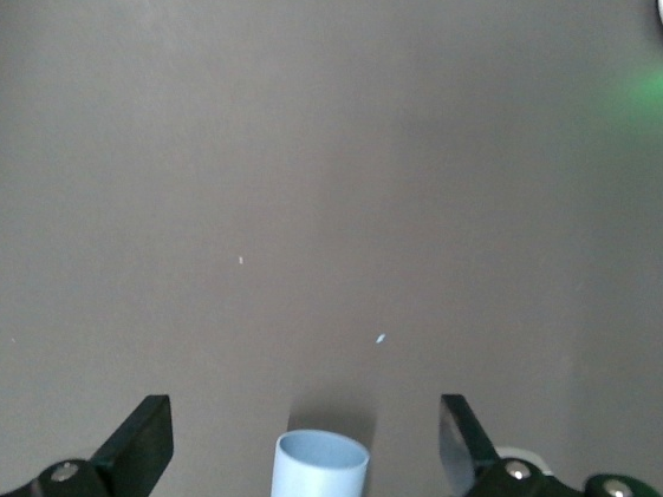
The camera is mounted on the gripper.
[INFO] depth at point column 83, row 393: 39.5 cm
[INFO] depth at point column 363, row 319: 44.1 cm
[INFO] depth at point column 566, row 328: 47.3 cm
